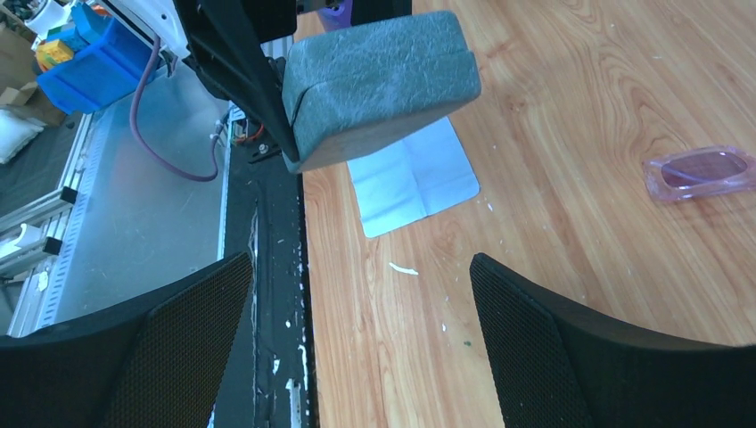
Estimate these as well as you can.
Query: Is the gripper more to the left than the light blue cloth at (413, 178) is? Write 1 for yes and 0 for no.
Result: 1
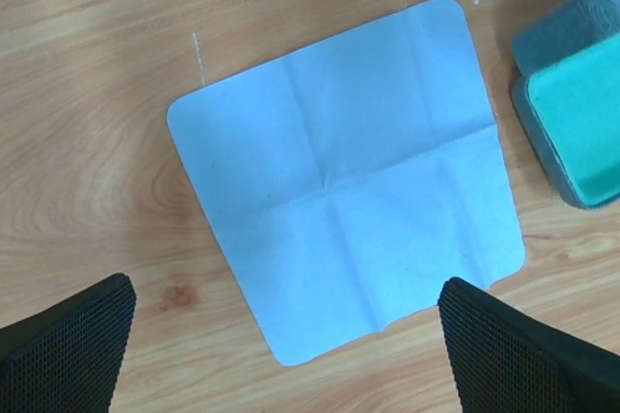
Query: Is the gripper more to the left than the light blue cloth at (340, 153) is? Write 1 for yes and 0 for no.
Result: 1
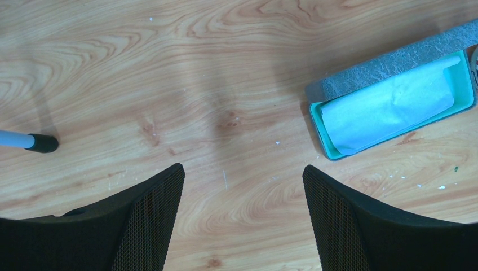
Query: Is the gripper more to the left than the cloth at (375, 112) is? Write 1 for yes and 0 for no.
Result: 1
